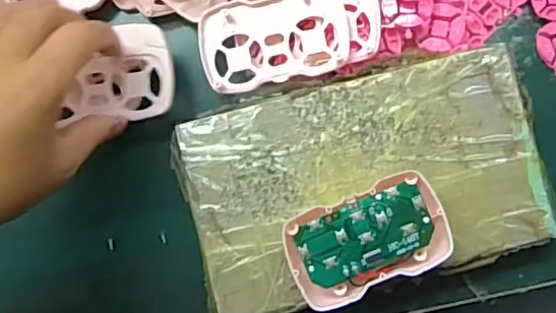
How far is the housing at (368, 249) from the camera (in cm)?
32.6
